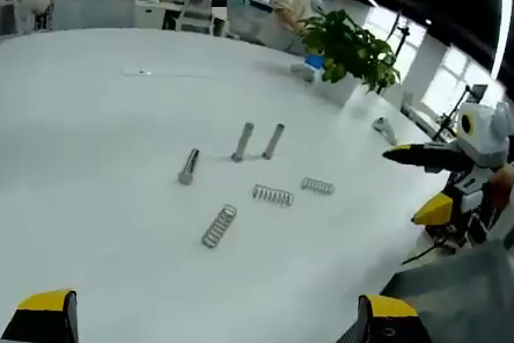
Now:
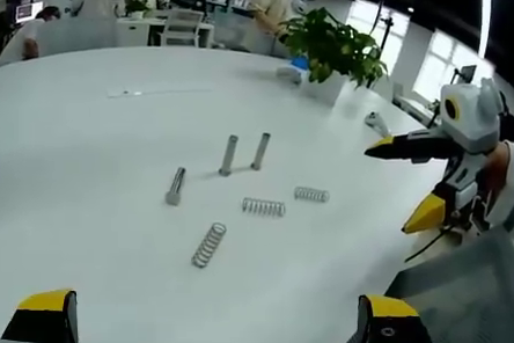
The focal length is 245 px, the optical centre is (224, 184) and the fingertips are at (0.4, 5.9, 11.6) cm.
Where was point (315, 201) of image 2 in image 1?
[321, 192]
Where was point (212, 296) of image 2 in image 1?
[219, 277]
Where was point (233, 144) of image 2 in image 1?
[248, 131]
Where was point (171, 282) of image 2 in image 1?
[179, 260]
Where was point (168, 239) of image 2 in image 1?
[178, 217]
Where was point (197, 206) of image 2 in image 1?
[209, 188]
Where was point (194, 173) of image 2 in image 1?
[208, 156]
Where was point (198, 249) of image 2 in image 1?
[208, 229]
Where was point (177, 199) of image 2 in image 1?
[190, 179]
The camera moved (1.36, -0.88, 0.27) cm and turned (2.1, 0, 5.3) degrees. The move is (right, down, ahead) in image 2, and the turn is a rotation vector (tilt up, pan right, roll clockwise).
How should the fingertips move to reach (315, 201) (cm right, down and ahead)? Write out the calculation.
Same point in image 1: (321, 192)
Lens distortion: small
With the camera's turn undone = (321, 192) rotated by (-2.1, 0, -5.3) degrees = (322, 192)
Shift in y = 192 - 201 = -9 px, too small to triangulate
Depth by eye: about 34.0 cm
Right of the camera: about 13.3 cm
Down from the camera: about 2.4 cm
Offset = (right, down, depth) - fingertips = (13.3, 2.4, 34.0) - (0.4, 5.9, 11.6) = (12.9, -3.5, 22.4) cm
Is that point where the fingertips would close? no
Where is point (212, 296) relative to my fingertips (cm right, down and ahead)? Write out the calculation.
Same point in image 1: (219, 277)
Lens distortion: too large to triangulate
Depth by eye: about 20.2 cm
Right of the camera: about -1.0 cm
Down from the camera: about 9.9 cm
Offset = (right, down, depth) - fingertips = (-1.0, 9.9, 20.2) - (0.4, 5.9, 11.6) = (-1.4, 4.0, 8.6) cm
Is that point where the fingertips would close? no
